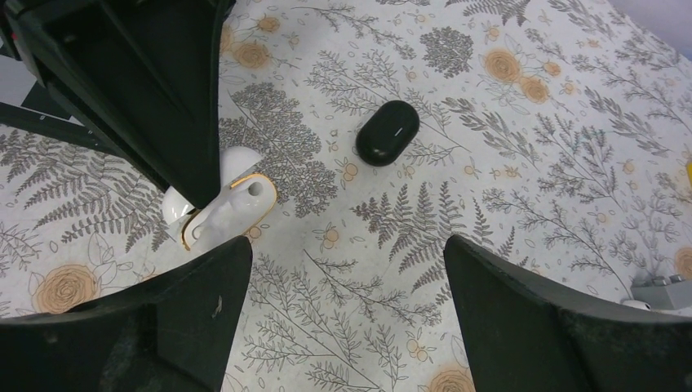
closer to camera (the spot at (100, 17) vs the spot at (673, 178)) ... The spot at (100, 17).
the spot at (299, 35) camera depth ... 337 millimetres.
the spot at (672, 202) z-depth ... 345 millimetres.
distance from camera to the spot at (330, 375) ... 257 millimetres.
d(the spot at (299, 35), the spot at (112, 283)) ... 264 millimetres.
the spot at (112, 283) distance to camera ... 253 millimetres.
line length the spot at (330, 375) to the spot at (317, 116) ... 211 millimetres.
